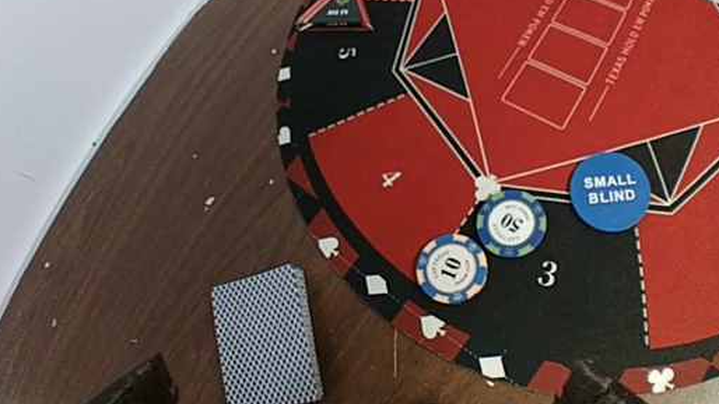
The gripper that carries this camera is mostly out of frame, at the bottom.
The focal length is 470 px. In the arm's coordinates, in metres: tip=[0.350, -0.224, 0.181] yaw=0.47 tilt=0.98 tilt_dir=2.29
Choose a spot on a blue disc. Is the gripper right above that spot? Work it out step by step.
Blue disc: at (610, 186)
Going straight down, the gripper lands at: (473, 390)
Error right in the image ≈ 0.090 m
Error up in the image ≈ 0.105 m
Image right, in the arm's axes = (cos(yaw), sin(yaw)) = (cos(0.47), sin(0.47)) = (0.892, 0.453)
Image up, in the arm's axes = (-sin(yaw), cos(yaw)) = (-0.453, 0.892)
Move = error right × image right + error up × image up = 0.090 × (0.892, 0.453) + 0.105 × (-0.453, 0.892) = (0.033, 0.134) m
Goal = tip + move = (0.350, -0.224) + (0.033, 0.134) = (0.383, -0.090) m
Length of the move = √(0.033² + 0.134²) = 0.138 m
Lined up (within 0.02 m)? 0.138 ≥ 0.02, so no
